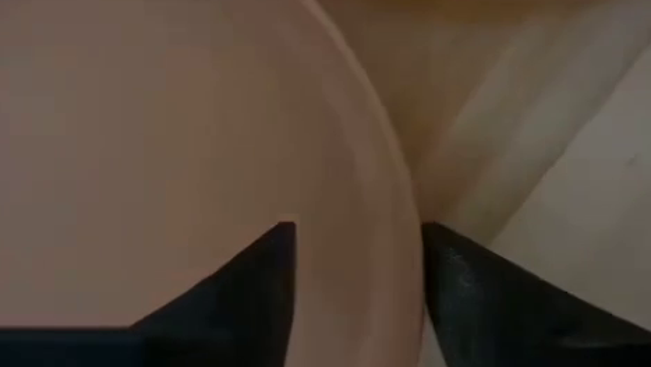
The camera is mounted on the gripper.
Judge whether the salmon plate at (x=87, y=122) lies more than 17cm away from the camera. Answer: No
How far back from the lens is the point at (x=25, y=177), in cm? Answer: Around 12.3cm
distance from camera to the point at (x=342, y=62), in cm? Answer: Around 10.2cm
